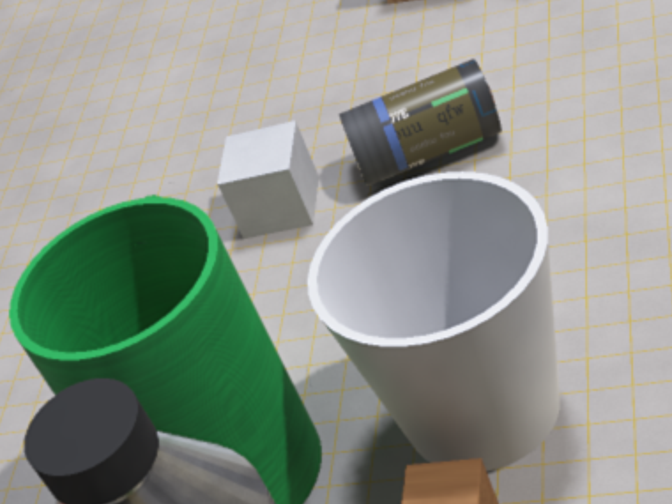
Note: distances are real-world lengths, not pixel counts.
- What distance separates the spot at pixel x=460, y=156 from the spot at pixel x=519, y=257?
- around 5.5 inches
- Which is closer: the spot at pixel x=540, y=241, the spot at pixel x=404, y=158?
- the spot at pixel x=540, y=241
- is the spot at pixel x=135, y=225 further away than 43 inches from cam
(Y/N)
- N
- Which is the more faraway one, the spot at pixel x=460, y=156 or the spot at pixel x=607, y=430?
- the spot at pixel x=460, y=156
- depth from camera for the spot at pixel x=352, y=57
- around 27.1 inches
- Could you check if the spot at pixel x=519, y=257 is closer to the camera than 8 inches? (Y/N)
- N
